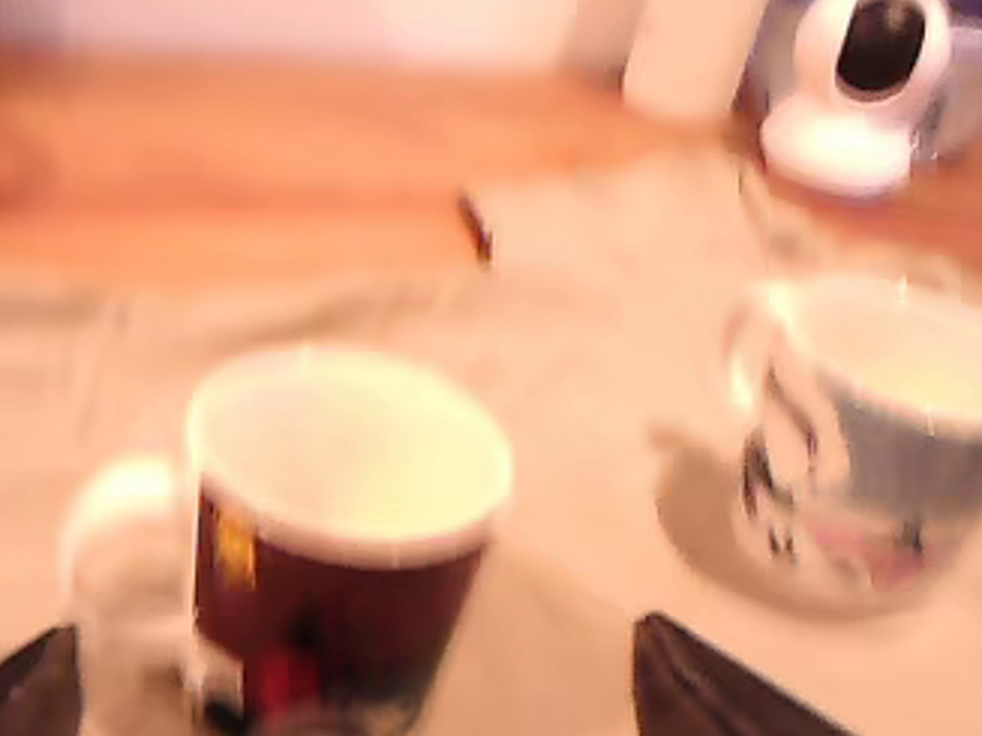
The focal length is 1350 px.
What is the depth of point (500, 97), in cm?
82.7
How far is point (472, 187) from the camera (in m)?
0.697
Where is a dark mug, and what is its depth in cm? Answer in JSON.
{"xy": [337, 494], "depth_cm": 38.1}
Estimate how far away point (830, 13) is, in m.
0.743
